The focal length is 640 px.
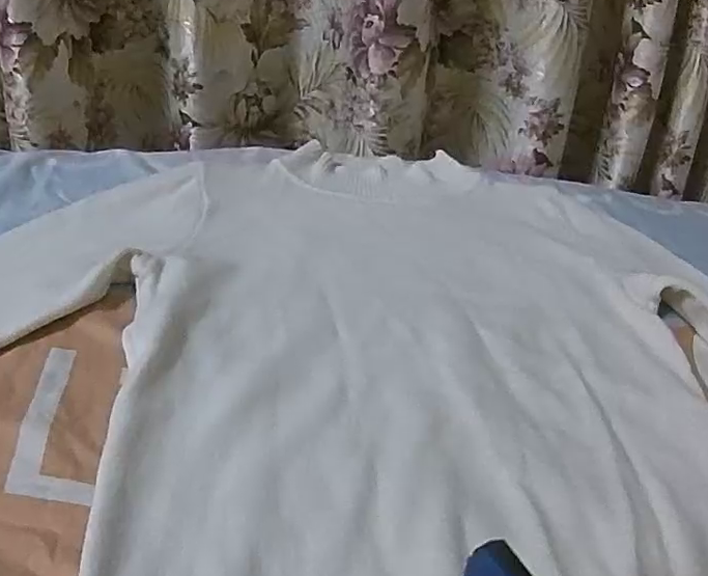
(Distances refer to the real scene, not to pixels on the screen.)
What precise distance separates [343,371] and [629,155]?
0.622 meters

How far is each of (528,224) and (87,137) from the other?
0.555m

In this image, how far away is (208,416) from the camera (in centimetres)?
31.0

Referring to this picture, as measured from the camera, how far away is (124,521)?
24.8 centimetres

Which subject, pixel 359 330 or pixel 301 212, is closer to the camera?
pixel 359 330

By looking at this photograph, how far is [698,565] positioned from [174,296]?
33.5cm

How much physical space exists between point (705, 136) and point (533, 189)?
45.6 centimetres

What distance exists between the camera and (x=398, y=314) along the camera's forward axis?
0.406 m

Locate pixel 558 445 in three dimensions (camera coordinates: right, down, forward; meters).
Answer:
(0.114, 0.081, 0.329)

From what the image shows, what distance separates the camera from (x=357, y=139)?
0.779 metres

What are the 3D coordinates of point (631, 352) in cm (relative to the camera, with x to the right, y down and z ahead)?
(19.5, 3.8, 41.2)

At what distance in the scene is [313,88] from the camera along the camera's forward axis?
821 millimetres

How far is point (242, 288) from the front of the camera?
408 mm

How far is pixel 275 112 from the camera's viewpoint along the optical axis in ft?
2.768

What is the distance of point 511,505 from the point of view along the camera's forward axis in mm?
290

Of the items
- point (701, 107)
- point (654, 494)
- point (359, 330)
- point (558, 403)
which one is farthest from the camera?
point (701, 107)

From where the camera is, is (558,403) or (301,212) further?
(301,212)

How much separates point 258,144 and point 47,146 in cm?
28.2

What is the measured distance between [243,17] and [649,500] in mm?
676

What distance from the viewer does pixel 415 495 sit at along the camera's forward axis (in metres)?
0.288

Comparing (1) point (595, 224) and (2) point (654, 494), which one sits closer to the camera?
(2) point (654, 494)

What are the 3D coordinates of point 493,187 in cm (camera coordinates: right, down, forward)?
(13.4, -9.4, 58.8)

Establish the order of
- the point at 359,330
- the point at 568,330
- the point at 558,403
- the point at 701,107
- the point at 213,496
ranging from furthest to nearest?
the point at 701,107
the point at 568,330
the point at 359,330
the point at 558,403
the point at 213,496
